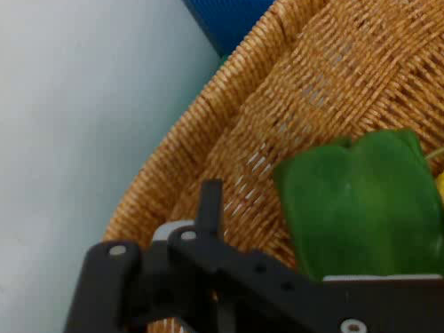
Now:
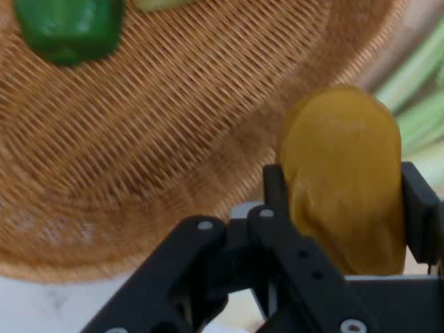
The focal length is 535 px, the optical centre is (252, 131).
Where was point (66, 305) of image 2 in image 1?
out of view
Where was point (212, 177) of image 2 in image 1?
out of view
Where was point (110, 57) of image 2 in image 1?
hidden
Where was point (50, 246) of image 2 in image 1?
out of view
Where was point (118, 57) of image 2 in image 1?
hidden
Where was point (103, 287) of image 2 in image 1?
out of view
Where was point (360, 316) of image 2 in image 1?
on the gripper
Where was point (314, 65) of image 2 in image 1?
out of view
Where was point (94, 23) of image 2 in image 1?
out of view
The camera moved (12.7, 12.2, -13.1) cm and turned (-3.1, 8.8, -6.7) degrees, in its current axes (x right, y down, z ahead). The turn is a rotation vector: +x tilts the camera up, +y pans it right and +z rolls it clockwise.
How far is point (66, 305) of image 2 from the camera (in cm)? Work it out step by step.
In image 1: out of view, so can't triangulate
Depth by eye ~ 33.8 cm
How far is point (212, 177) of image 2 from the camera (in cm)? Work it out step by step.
In image 1: out of view, so can't triangulate
Depth by eye ~ 35.1 cm
